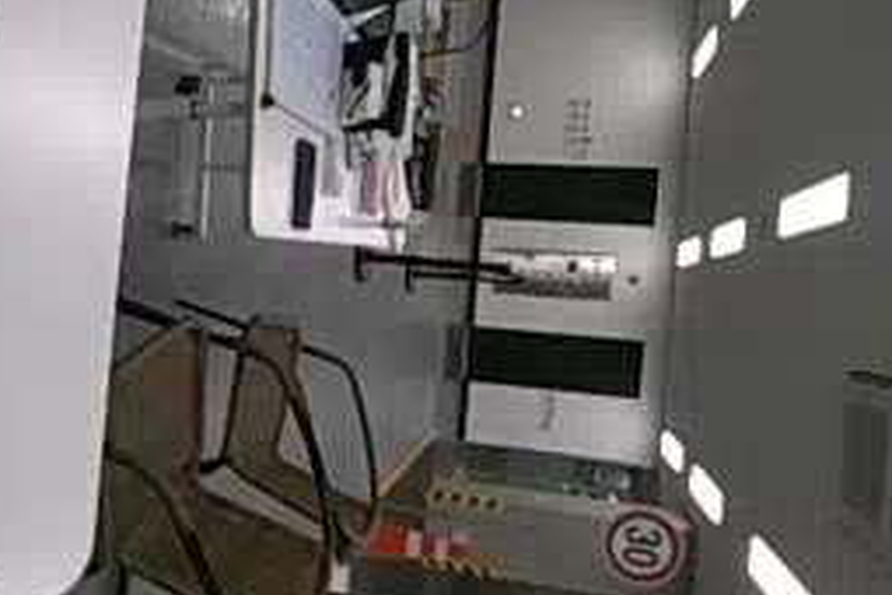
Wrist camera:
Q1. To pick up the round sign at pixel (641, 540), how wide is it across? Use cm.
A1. About 42.7 centimeters

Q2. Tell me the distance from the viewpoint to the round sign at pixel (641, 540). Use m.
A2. About 4.364 meters

